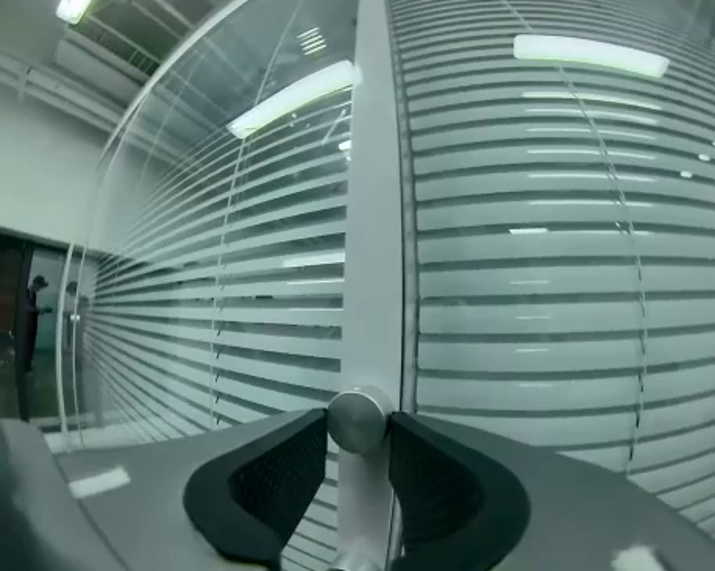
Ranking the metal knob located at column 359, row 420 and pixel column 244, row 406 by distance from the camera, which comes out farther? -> Pixel column 244, row 406 is deeper.
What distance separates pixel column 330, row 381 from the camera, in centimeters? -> 15.3 cm or so.
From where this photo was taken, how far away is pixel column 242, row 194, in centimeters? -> About 23.2 cm from the camera.
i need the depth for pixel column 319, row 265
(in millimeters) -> Estimated at 174 mm.
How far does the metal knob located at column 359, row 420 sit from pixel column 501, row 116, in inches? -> ~8.0 in
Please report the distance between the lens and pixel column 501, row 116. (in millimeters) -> Roughly 126 mm.
